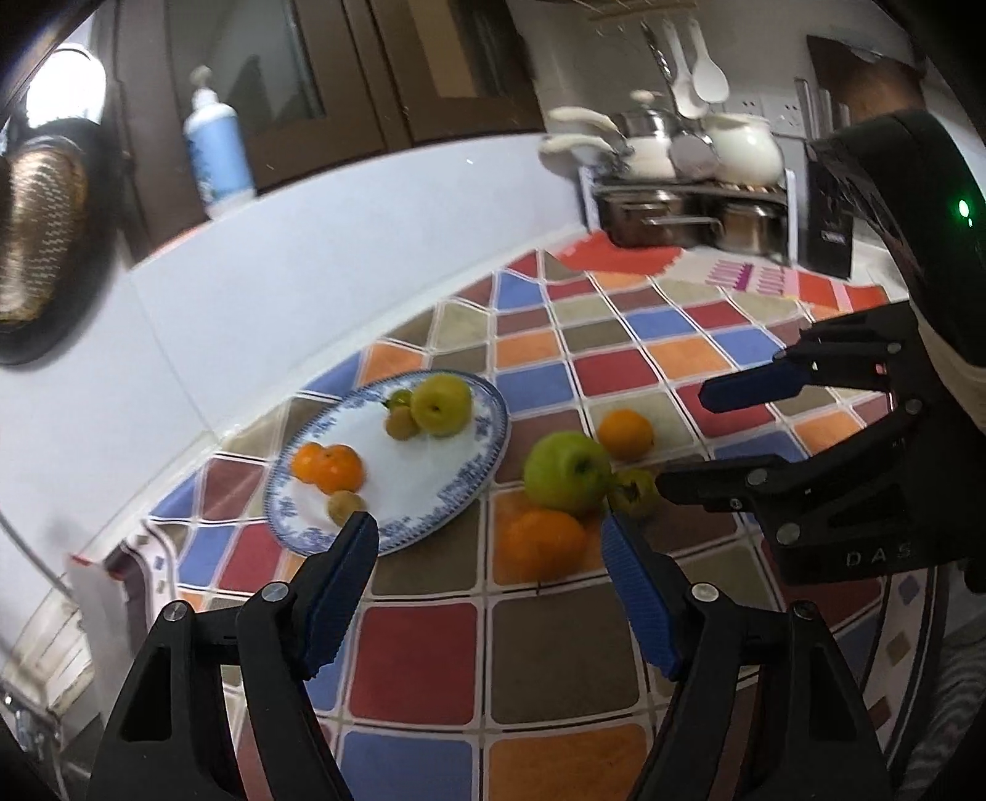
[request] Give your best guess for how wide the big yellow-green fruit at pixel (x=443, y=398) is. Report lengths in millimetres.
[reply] The big yellow-green fruit at pixel (x=443, y=398): about 48 millimetres.
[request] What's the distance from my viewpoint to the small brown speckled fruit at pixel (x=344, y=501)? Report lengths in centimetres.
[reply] Roughly 24.3 centimetres from the viewpoint.
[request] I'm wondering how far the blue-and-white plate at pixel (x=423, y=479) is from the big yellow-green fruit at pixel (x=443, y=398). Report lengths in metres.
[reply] About 0.063 metres.
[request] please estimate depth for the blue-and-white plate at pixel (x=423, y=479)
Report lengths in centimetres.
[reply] The blue-and-white plate at pixel (x=423, y=479) sits about 27.3 centimetres away.
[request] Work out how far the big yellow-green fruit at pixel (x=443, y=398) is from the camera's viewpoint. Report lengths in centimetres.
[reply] 28.6 centimetres.
